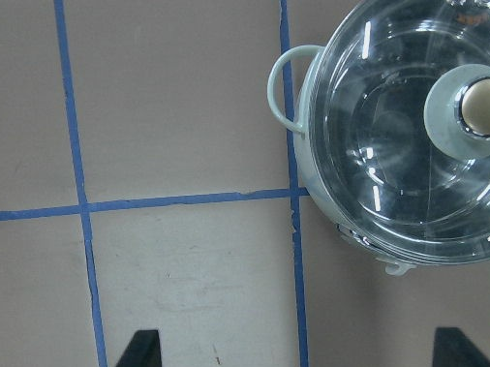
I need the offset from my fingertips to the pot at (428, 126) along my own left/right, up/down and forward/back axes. right by 10.6 cm, up by 7.7 cm and forward by 19.9 cm
